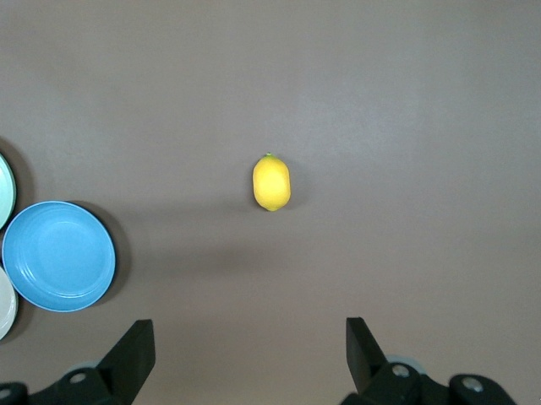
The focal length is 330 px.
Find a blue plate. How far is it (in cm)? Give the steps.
Position in the image: (57, 248)
Endpoints: (59, 202), (59, 311)
Apparent size = 311 - 202 = 109 px
Actual size ≈ 19.6 cm
Depth = focal length · actual size / apparent size = 330 · 19.6 / 109 = 59.3 cm
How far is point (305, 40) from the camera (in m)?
0.52
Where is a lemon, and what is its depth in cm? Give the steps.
Position in the image: (271, 173)
Endpoints: (269, 153), (273, 210)
Apparent size = √((273 - 269)² + (210 - 153)²) = 57 px
Actual size ≈ 9.1 cm
Depth = focal length · actual size / apparent size = 330 · 9.1 / 57 = 52.7 cm
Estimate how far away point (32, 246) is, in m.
0.56
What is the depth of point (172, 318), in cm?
58.6
